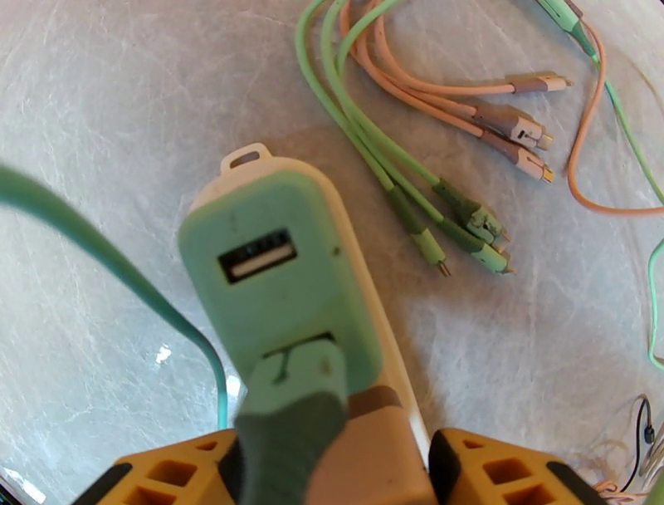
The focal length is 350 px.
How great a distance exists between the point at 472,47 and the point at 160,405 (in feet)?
0.695

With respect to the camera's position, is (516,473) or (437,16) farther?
(437,16)

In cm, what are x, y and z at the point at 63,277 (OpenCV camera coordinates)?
(-12.8, 0.5, 12.6)

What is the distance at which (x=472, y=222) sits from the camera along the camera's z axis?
122 millimetres

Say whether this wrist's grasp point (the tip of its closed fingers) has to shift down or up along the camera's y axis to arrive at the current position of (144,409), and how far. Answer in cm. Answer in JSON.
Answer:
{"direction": "down", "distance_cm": 2.1}

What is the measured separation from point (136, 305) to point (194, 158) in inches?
2.58

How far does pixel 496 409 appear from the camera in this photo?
0.146 m

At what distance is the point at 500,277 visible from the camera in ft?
0.439

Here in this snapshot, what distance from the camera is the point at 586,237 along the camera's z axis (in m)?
0.133

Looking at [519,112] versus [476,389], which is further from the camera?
[476,389]

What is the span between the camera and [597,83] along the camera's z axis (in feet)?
0.391

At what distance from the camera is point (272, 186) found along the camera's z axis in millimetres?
72

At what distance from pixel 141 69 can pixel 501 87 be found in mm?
151

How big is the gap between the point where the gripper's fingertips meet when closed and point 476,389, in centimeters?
8.2

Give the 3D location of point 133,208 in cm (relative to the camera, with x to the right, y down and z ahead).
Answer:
(-8.2, -2.3, 12.3)

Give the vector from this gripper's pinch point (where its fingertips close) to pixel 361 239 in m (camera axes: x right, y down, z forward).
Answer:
(0.008, -0.058, 0.039)

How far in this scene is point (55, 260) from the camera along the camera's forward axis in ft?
0.408

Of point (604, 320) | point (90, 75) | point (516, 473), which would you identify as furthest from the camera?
point (604, 320)

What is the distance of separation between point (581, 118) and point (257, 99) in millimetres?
149

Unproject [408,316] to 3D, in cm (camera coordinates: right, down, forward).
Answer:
(2.9, 2.0, 13.5)

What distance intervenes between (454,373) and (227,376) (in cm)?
9.7

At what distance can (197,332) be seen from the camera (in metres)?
0.132

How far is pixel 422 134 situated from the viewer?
0.123 metres

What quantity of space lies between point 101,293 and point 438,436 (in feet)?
0.469

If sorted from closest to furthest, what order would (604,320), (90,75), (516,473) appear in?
1. (516,473)
2. (90,75)
3. (604,320)

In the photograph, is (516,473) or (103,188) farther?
(103,188)

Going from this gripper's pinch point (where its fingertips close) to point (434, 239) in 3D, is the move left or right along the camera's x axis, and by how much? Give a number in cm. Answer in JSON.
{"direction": "right", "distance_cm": 3.6}
